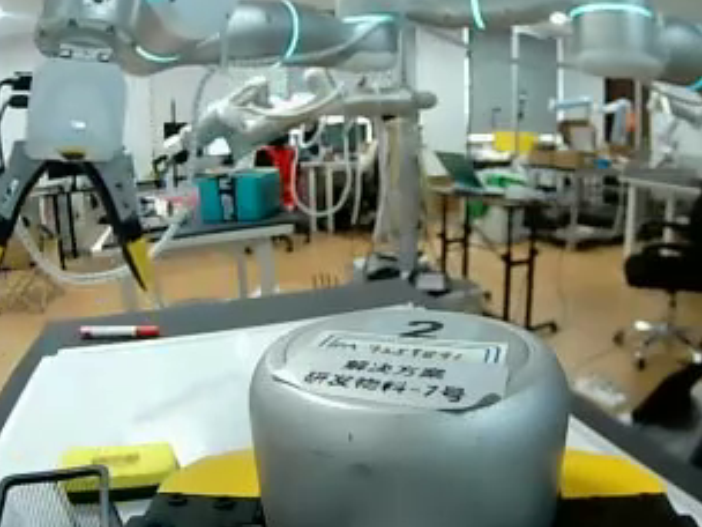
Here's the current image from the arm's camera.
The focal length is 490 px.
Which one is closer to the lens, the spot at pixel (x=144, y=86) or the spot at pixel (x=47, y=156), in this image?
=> the spot at pixel (x=47, y=156)
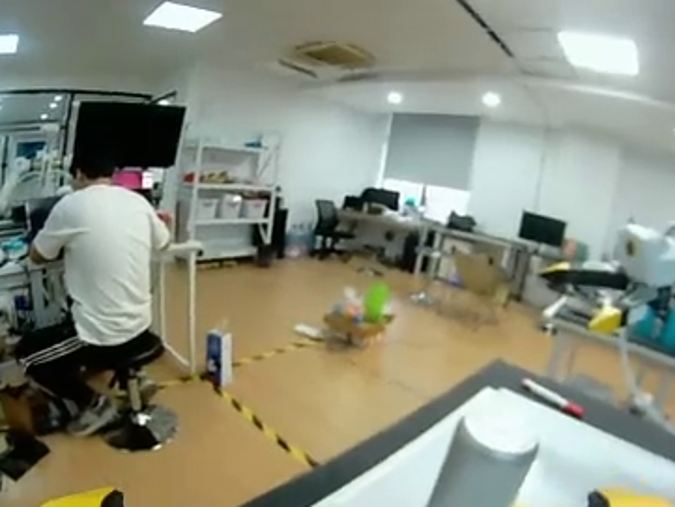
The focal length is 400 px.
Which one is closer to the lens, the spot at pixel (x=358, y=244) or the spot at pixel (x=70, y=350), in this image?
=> the spot at pixel (x=70, y=350)
